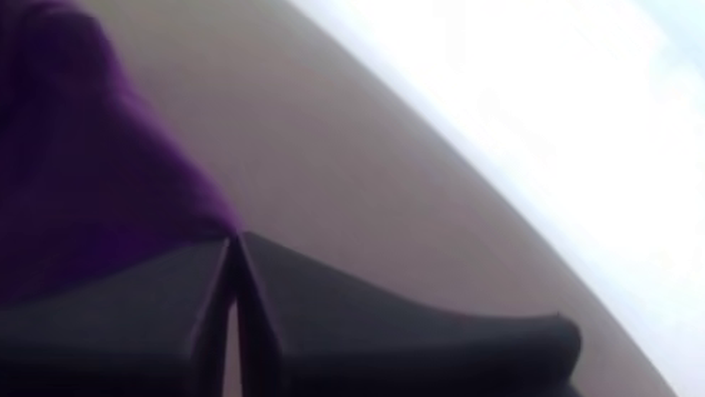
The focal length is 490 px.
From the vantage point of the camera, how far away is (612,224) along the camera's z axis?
63.6cm

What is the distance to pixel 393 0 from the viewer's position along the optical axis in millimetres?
655

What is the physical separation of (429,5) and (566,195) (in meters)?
0.33

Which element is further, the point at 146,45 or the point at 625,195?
the point at 625,195

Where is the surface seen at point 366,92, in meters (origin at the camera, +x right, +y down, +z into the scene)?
(0.013, -0.095, 0.439)

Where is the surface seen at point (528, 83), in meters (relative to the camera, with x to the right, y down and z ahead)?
(0.238, -0.140, 0.613)

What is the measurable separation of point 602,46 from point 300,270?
582 millimetres

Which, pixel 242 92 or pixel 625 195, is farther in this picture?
pixel 625 195

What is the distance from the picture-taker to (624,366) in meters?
0.41

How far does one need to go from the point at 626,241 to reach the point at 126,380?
0.73 m

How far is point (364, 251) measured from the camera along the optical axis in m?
0.37

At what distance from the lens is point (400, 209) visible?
397mm

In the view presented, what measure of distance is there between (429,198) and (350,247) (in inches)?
3.40

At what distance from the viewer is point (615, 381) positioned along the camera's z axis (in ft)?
1.31

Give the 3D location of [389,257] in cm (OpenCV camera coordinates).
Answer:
(2.9, 4.5, 37.4)

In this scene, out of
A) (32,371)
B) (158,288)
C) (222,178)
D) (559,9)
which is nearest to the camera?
(32,371)

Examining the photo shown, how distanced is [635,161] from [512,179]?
0.631 feet

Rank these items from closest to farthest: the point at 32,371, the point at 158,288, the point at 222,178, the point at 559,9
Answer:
the point at 32,371, the point at 158,288, the point at 222,178, the point at 559,9

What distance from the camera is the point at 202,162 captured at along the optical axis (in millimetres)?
352

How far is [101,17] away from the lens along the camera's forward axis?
0.38 meters

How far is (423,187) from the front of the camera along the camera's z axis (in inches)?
16.31

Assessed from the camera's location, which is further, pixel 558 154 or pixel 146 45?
pixel 558 154

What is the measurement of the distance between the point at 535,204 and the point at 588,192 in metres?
0.09
